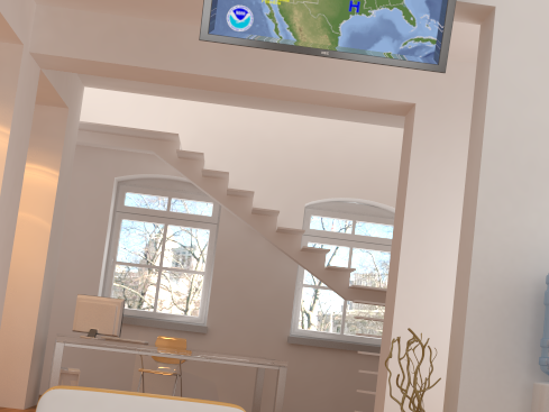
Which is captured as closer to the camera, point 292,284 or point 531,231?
point 531,231

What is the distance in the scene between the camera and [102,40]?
807 centimetres

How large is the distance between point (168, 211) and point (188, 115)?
120 cm

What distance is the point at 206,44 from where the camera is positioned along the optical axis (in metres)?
8.11

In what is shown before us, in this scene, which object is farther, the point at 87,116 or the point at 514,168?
the point at 87,116

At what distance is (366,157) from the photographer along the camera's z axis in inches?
476

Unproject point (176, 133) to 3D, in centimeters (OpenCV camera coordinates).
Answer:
(-117, -88, 1201)

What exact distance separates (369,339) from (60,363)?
13.9 feet

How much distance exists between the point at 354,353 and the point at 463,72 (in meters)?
4.63

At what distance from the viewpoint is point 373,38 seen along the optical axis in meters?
5.54

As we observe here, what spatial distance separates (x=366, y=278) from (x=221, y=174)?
3.84m

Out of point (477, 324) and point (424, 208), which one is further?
point (424, 208)

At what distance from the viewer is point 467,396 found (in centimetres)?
541

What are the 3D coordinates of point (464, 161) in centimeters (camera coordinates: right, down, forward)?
(155, -37, 809)

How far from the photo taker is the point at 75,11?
26.6 feet

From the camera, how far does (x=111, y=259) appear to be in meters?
12.1

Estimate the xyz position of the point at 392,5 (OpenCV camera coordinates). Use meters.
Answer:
(0.66, -1.12, 5.52)

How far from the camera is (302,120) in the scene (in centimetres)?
1210

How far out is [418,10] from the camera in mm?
5529

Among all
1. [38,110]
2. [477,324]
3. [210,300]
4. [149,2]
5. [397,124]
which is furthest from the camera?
[210,300]

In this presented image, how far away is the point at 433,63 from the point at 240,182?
6.55 meters

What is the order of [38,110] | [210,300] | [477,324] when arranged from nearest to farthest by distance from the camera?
[477,324], [38,110], [210,300]

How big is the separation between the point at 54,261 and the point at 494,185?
233 inches
